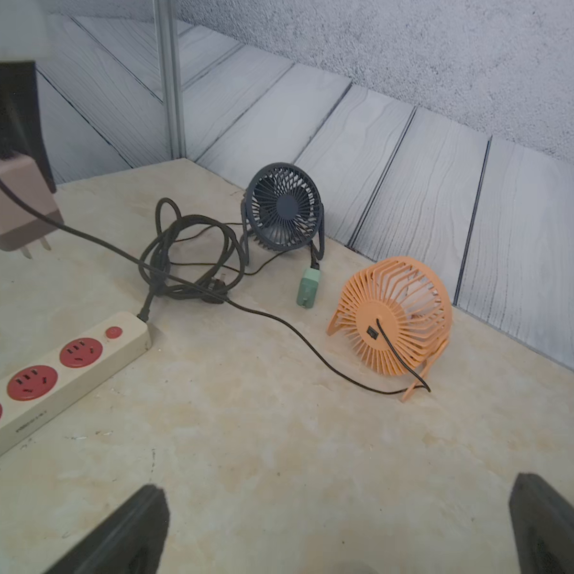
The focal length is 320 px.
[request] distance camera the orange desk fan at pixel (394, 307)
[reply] 0.371m
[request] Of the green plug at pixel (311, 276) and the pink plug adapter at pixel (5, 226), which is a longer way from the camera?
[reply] the green plug
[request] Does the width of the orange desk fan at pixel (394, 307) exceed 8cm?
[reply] yes
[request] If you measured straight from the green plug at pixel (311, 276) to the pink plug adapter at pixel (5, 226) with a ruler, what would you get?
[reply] 0.329m
